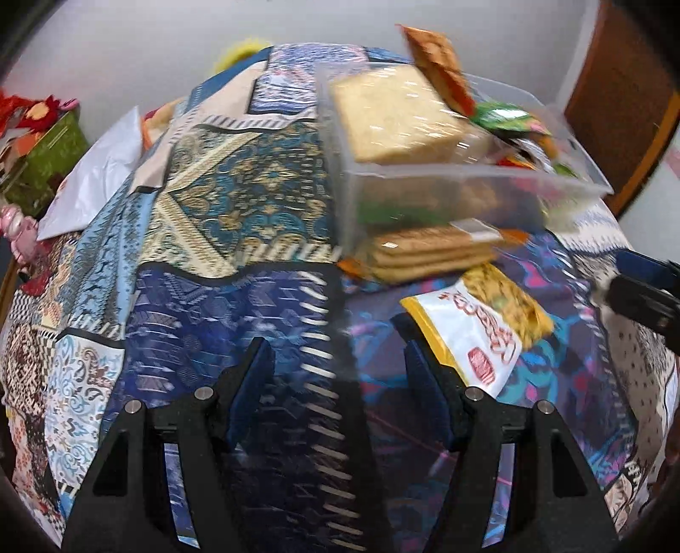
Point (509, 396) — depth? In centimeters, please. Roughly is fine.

around 11 centimeters

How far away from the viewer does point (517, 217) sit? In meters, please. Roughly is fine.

around 0.16 meters

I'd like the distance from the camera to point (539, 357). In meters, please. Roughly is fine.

around 0.12 meters

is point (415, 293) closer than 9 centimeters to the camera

no

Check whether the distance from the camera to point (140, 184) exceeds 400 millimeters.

no

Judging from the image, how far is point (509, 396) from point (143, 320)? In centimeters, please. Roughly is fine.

around 21 centimeters

